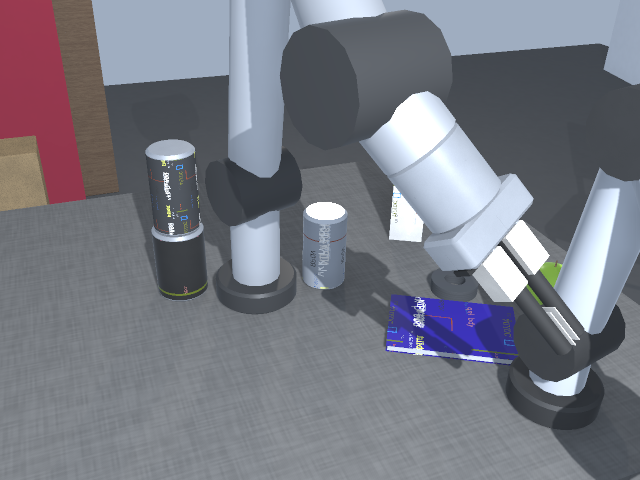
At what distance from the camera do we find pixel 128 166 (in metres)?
3.666

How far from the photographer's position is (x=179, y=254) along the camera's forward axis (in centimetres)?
93.1

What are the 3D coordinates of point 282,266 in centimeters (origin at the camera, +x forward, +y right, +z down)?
(100.1, -5.7, 4.0)

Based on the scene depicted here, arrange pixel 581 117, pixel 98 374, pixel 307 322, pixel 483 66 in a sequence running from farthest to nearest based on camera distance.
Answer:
pixel 483 66 > pixel 581 117 > pixel 307 322 > pixel 98 374

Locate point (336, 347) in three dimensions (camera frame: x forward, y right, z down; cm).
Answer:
(89.2, 2.2, 14.6)

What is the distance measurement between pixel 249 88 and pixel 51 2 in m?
2.345

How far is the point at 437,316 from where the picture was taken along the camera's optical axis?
94.1cm

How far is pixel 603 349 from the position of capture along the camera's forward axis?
2.417ft

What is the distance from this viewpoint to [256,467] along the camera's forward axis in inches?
28.11

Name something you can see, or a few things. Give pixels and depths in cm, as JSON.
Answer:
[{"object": "book", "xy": [451, 329], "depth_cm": 91.6}]

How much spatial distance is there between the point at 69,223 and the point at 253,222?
44.8cm

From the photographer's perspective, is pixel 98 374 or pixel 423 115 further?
pixel 98 374

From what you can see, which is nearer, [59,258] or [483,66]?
[59,258]

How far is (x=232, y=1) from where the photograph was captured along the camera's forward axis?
0.753 meters

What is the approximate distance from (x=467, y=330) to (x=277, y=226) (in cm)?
30.3

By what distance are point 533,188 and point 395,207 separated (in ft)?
8.654

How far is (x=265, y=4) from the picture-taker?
0.739 metres

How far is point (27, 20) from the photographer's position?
2737 millimetres
